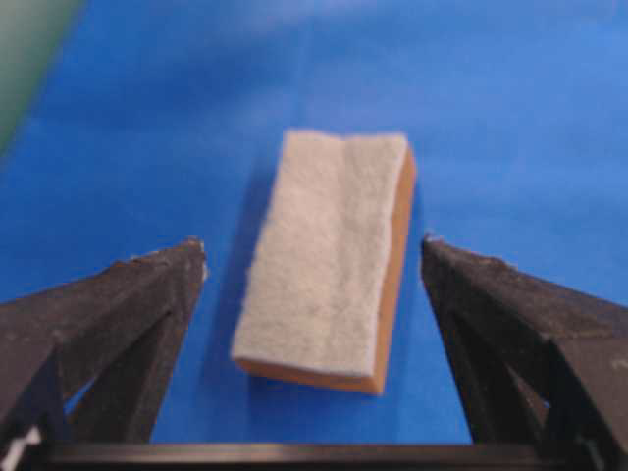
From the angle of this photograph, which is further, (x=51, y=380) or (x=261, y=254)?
(x=261, y=254)

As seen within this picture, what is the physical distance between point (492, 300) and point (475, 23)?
0.236 meters

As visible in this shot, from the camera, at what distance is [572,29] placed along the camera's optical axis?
0.296 m

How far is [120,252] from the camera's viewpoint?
287 mm

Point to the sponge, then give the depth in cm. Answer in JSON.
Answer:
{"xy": [328, 261], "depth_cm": 24.0}

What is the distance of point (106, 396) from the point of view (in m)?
0.130

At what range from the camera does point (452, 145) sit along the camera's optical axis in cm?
28.2

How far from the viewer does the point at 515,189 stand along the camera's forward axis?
0.265 meters

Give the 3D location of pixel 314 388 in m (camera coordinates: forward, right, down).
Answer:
(0.244, 0.004, 0.061)

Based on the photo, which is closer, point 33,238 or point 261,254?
point 261,254

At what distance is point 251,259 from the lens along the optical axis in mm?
273

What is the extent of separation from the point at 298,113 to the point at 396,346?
12.8 cm

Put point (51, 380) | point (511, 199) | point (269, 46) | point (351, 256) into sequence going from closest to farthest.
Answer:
1. point (51, 380)
2. point (351, 256)
3. point (511, 199)
4. point (269, 46)

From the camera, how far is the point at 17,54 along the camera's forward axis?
367 millimetres

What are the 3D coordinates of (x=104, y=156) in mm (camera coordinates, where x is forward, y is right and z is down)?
(318, -101, -38)

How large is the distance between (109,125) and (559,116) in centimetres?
22.2

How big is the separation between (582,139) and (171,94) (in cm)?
20.3

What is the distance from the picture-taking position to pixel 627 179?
0.837 ft
